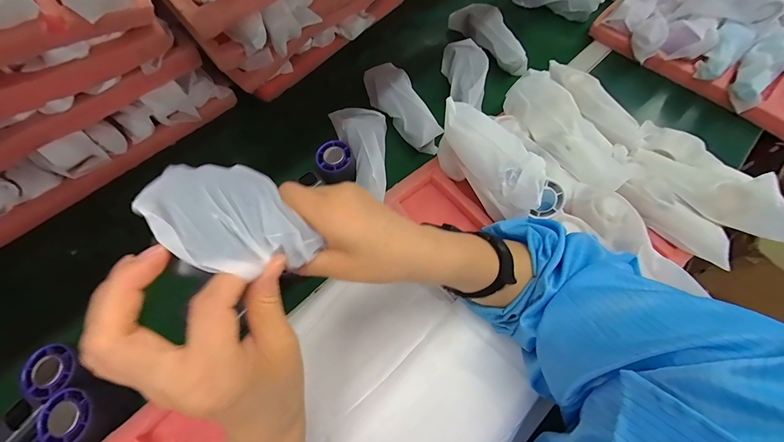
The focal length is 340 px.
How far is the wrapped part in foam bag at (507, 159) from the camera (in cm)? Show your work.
Endpoints: (446, 100), (558, 209)
Actual span ≈ 20.1 cm
Apparent span = √((558 - 446)² + (209 - 100)²) = 156 px
Depth = focal length × actual span / apparent span = 340 × 20.1 / 156 = 43.8 cm
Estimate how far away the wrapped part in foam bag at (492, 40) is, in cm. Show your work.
Endpoints: (451, 13), (526, 71)
Actual span ≈ 18.2 cm
Apparent span = √((526 - 451)² + (71 - 13)²) = 95 px
Depth = focal length × actual span / apparent span = 340 × 18.2 / 95 = 65.1 cm
